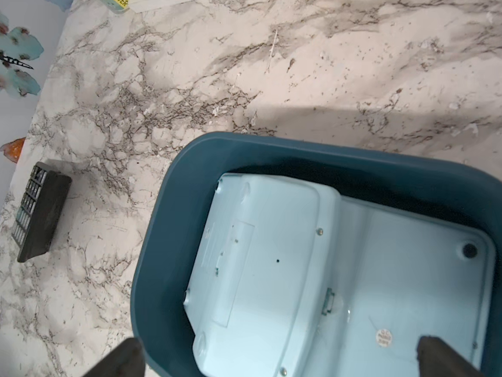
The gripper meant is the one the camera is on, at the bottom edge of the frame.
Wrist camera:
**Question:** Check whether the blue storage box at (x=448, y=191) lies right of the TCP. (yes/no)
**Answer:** yes

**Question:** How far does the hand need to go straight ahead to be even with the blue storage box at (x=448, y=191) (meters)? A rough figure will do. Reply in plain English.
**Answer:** Along the tool axis, the blue storage box at (x=448, y=191) sits beyond the tool tip by 0.08 meters.

